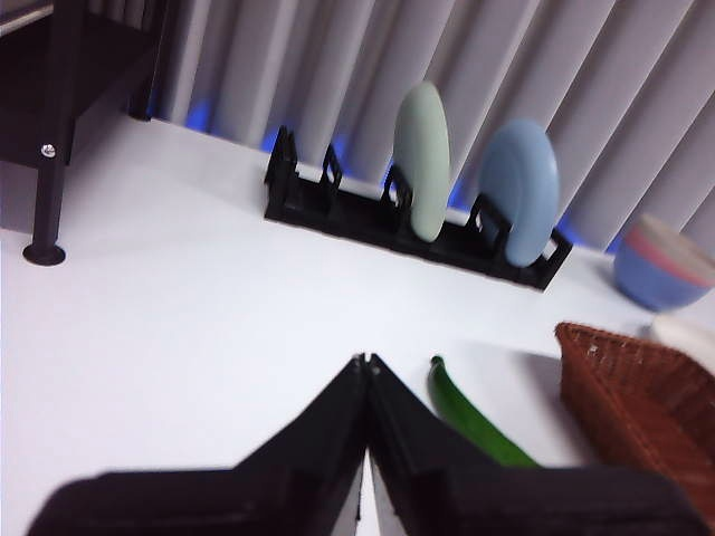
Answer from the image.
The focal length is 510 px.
<question>Which one is deeper in the image, the cucumber at (470, 420) or point (137, 154)?</question>
<answer>Point (137, 154)</answer>
<question>Estimate the depth separation of point (407, 300) relative to point (429, 509).</question>
<answer>~0.493 meters</answer>
<question>Compute the depth of point (514, 298) in camera coordinates.</question>
<answer>~0.671 meters</answer>
<question>What is the true 3D distance from point (619, 115) to the cucumber at (470, 420)?</question>
<answer>~0.710 meters</answer>
<question>closer one? point (307, 347) / point (543, 74)</question>
<answer>Point (307, 347)</answer>
<question>Estimate the distance between the camera and point (619, 115).</question>
<answer>~0.868 meters</answer>
